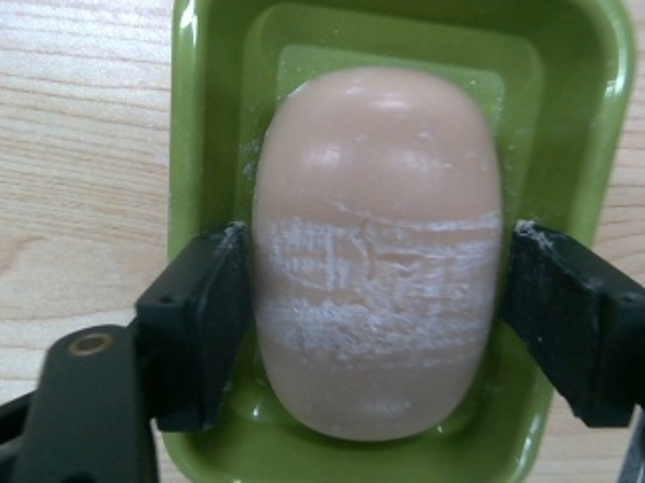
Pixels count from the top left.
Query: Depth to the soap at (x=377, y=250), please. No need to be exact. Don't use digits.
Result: eight centimetres
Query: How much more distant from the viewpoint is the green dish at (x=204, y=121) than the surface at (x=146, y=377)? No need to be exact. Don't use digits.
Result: three centimetres
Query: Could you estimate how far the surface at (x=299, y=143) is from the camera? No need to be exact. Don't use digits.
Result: eight centimetres
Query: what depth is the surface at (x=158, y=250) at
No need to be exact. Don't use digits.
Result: thirteen centimetres
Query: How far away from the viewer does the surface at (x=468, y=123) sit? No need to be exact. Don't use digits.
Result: eight centimetres
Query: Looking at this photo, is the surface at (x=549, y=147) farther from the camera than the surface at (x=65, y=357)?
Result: yes
